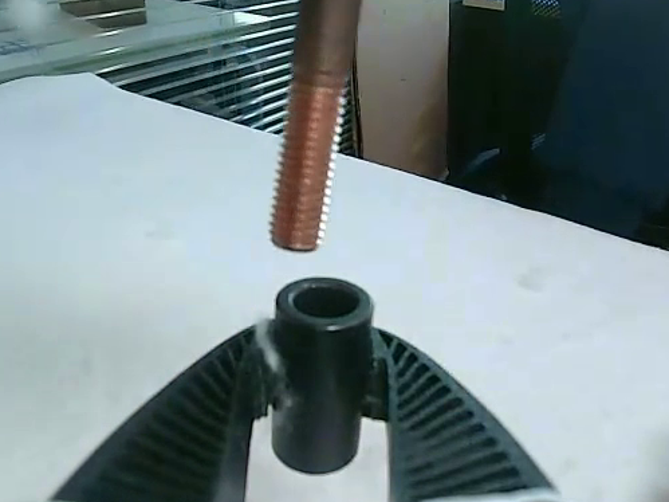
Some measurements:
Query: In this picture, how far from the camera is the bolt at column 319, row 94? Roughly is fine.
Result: 9 cm.
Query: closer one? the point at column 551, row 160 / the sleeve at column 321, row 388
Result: The sleeve at column 321, row 388.
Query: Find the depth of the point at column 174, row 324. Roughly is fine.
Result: 34 cm.
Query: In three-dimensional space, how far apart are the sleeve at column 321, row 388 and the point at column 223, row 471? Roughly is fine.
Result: 3 cm.
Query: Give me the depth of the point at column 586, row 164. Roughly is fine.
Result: 61 cm.
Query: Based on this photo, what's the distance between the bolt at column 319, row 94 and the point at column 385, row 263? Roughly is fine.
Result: 32 cm.
